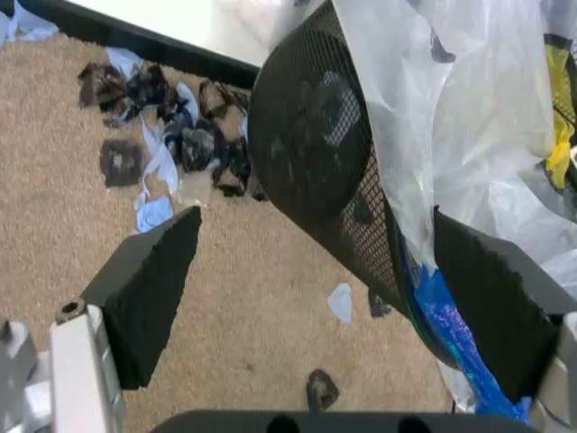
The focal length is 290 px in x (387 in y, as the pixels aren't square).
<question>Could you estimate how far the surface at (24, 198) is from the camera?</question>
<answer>It's roughly 390 mm from the lens.</answer>
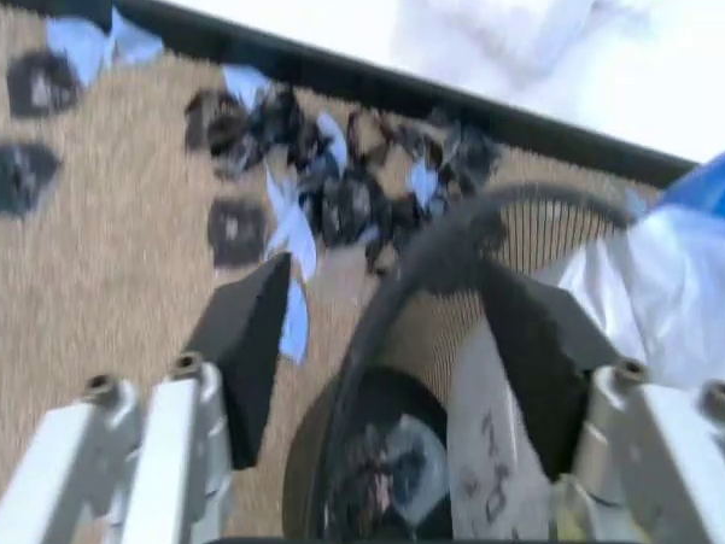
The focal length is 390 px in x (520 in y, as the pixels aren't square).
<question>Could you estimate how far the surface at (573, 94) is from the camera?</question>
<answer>It's roughly 480 mm from the lens.</answer>
